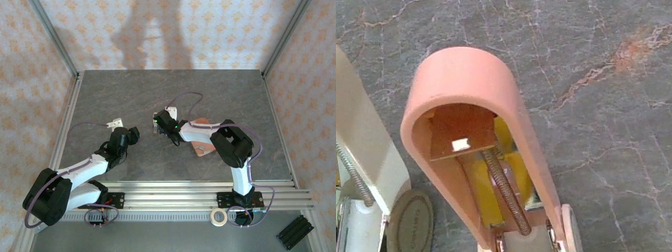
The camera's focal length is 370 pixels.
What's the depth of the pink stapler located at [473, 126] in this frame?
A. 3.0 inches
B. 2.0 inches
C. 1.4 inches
A
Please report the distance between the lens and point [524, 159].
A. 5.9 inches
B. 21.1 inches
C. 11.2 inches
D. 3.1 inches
D
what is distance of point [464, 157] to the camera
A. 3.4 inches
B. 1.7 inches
A
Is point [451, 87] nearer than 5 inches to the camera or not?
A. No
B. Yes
B
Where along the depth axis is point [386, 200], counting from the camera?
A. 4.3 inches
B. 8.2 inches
A
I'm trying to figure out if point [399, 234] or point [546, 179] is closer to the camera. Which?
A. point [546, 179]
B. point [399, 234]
A
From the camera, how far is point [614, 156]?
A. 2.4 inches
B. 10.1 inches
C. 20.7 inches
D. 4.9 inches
D
